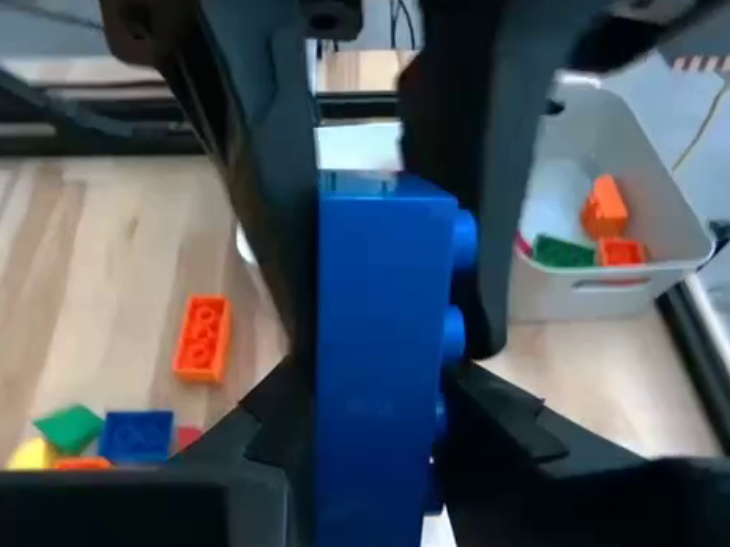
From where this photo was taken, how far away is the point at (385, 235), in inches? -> The camera is 3.0 in from the point at (385, 235).
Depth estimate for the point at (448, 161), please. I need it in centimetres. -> That's 10.6 cm.
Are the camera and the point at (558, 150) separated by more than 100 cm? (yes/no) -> no
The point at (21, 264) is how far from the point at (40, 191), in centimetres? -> Just about 8.9 cm.
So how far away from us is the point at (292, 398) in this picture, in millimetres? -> Looks like 77 mm.
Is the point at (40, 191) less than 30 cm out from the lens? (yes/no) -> no
